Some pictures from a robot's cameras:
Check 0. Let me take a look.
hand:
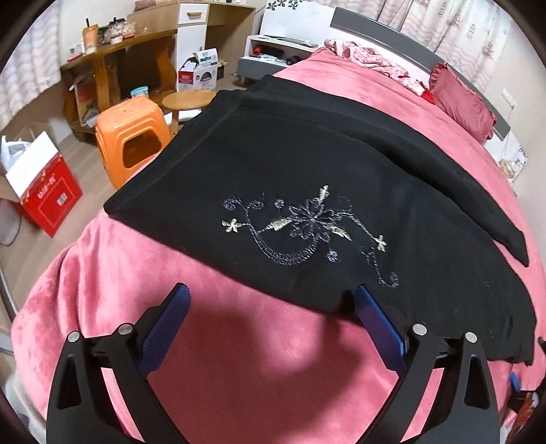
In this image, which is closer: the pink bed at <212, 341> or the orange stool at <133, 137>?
The pink bed
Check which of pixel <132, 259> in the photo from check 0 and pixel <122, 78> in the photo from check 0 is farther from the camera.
Pixel <122, 78> in the photo from check 0
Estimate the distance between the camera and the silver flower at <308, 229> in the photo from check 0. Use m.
0.153 metres
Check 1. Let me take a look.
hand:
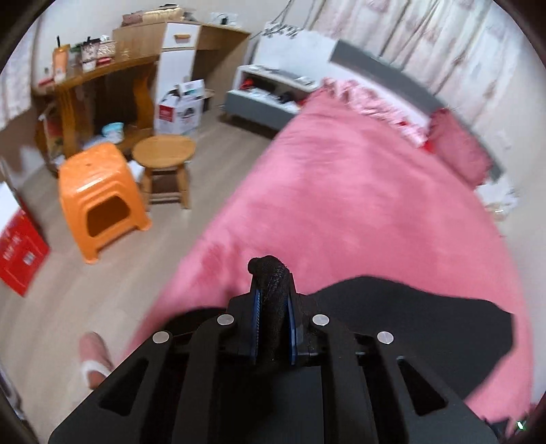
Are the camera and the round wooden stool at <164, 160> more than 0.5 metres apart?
Yes
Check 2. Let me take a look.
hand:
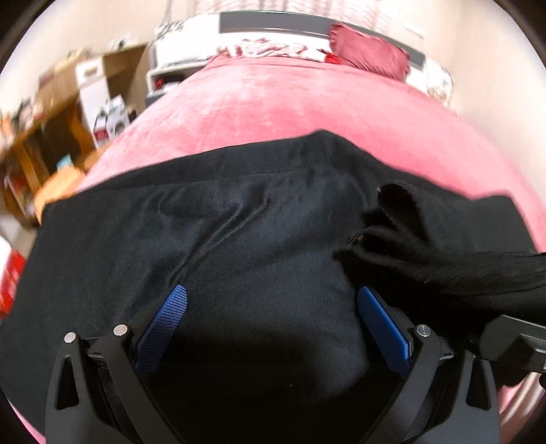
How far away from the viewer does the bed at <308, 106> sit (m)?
0.311 metres
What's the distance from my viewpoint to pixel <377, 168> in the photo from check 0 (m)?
0.206 metres
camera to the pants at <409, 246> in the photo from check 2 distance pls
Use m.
0.088 metres
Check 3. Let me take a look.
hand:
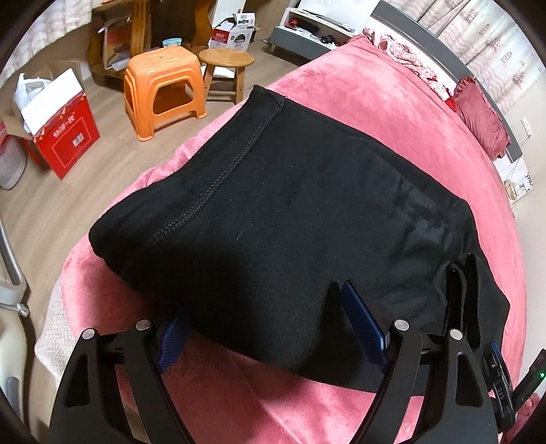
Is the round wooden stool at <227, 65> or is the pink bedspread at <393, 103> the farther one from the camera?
The round wooden stool
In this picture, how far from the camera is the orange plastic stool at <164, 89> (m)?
0.662 metres
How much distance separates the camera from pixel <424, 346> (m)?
0.055 metres
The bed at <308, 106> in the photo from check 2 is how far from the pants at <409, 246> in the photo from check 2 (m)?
0.311 metres
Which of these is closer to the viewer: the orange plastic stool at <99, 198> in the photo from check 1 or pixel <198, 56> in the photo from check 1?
The orange plastic stool at <99, 198> in the photo from check 1
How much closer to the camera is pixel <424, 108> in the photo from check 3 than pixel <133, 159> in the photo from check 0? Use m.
0.254 metres
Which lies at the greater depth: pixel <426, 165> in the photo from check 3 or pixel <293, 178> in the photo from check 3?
Pixel <426, 165> in the photo from check 3
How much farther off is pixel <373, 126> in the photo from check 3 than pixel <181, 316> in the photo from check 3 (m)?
0.167 metres
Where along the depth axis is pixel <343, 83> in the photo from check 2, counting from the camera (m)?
0.506 metres
